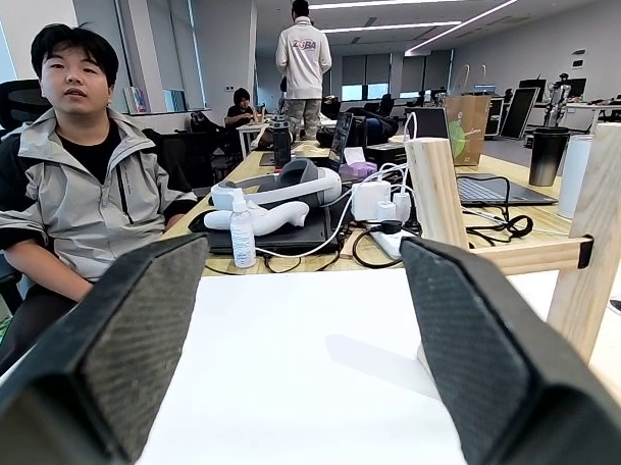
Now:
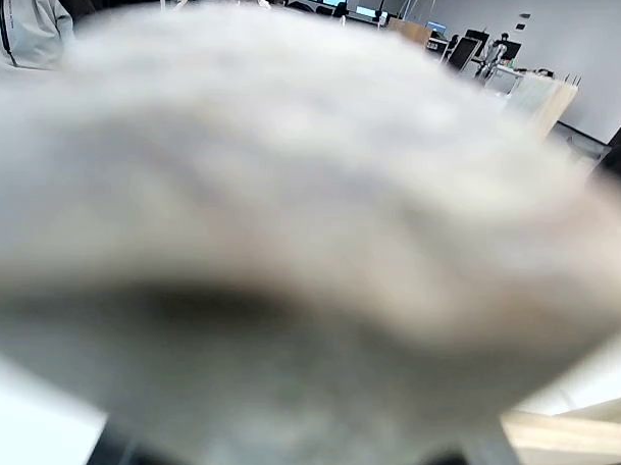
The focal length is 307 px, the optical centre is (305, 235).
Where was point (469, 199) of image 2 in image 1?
out of view
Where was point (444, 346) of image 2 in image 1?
out of view
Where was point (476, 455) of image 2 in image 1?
out of view
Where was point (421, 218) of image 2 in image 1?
out of view
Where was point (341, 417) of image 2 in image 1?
out of view
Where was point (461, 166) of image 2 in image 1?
out of view
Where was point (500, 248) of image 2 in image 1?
out of view
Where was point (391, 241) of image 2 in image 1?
out of view
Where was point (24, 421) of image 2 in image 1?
out of view
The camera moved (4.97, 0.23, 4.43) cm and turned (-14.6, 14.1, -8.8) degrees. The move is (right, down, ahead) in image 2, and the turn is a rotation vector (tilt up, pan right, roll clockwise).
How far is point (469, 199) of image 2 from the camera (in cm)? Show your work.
Same point in image 1: out of view, so can't triangulate
Estimated depth ≈ 6.4 cm
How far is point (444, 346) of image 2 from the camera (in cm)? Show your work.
Same point in image 1: out of view, so can't triangulate
Estimated depth ≈ 5.9 cm
